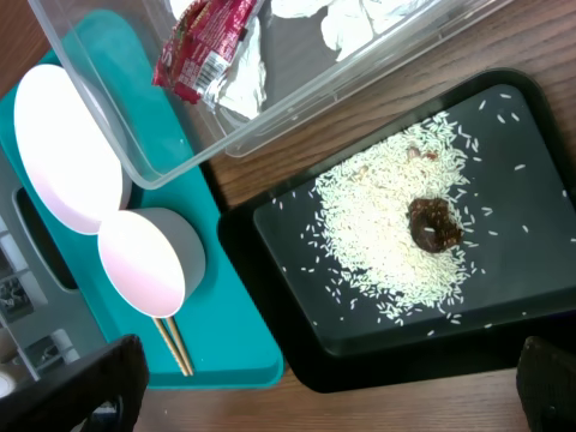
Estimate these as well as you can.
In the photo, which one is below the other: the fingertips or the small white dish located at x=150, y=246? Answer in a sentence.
In the photo, the fingertips are below the small white dish located at x=150, y=246.

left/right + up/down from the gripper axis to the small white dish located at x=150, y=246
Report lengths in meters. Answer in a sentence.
Aligning the claw with the small white dish located at x=150, y=246 in gripper coordinates takes 0.192 m left and 0.131 m down.

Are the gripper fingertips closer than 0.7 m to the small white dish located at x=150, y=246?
yes

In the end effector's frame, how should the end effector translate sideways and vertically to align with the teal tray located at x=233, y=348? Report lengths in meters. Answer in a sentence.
The alignment correction needed for the teal tray located at x=233, y=348 in the gripper's frame is 0.114 m left and 0.257 m down.

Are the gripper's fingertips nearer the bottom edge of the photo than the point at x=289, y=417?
No.

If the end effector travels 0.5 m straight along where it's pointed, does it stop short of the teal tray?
no

